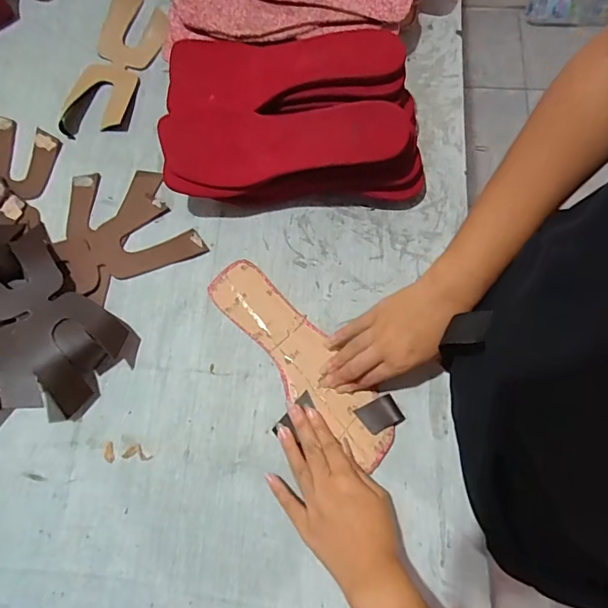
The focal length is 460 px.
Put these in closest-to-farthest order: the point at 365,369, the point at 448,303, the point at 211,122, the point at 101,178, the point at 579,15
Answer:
the point at 448,303
the point at 365,369
the point at 211,122
the point at 101,178
the point at 579,15

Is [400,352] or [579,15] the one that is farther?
[579,15]

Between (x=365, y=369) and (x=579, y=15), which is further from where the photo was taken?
(x=579, y=15)

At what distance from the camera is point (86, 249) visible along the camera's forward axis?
0.491 metres

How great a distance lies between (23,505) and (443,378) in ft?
1.349

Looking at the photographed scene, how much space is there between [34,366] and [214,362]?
160 millimetres

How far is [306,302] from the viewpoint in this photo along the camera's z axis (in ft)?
1.552

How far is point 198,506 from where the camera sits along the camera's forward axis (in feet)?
1.424

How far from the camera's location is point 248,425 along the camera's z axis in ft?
1.468

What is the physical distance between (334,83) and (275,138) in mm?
83

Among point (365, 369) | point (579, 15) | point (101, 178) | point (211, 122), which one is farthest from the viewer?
point (579, 15)

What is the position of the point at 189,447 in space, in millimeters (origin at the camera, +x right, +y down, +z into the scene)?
(-109, 136, 443)

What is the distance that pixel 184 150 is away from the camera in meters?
0.444

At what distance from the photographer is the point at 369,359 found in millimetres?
403

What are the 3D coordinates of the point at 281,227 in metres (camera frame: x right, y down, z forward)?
(-0.024, -0.084, 0.494)

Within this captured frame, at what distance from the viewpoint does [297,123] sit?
1.399ft

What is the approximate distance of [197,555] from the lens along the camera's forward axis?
0.426m

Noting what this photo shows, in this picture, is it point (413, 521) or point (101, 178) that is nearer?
point (413, 521)

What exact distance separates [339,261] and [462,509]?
0.258 metres

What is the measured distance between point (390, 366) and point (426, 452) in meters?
0.099

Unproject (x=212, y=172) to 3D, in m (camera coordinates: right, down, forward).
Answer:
(-0.090, -0.129, 0.445)

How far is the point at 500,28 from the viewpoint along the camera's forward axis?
4.698 feet

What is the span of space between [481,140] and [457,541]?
119.5 centimetres
